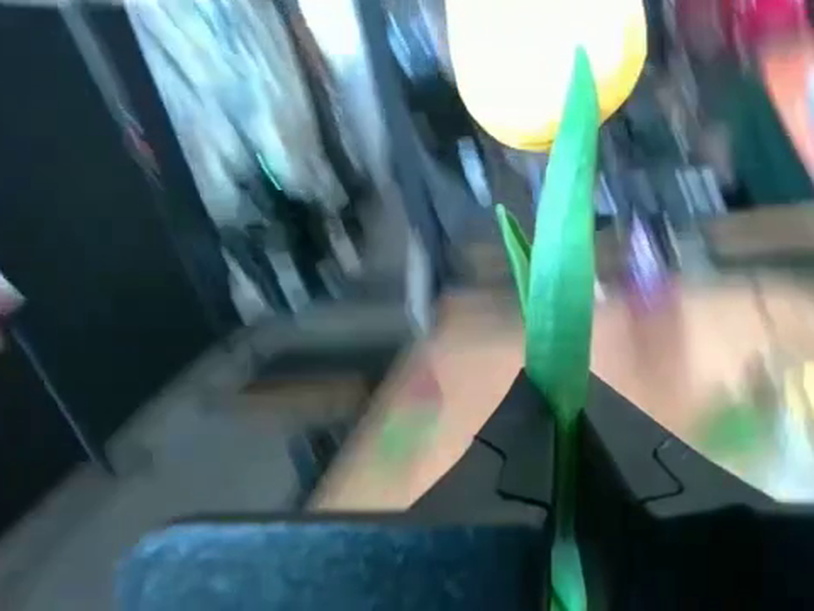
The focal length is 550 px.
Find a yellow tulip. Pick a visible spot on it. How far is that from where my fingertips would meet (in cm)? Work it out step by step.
Where the fingertips would meet: at (542, 394), depth ≈ 10.9 cm
Yellow tulip: at (516, 39), depth ≈ 10.1 cm
Ahead = object depth - fingertip depth = 10.1 - 10.9 = -0.8 cm
Right of the fingertips ≈ -0.6 cm
Down from the fingertips ≈ -6.7 cm
Total distance = √(ahead² + right² + down²) = √((-0.8)² + (-0.6)² + (-6.7)²) = 6.8 cm
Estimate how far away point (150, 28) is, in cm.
253.0
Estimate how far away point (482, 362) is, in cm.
74.0
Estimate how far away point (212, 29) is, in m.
2.837
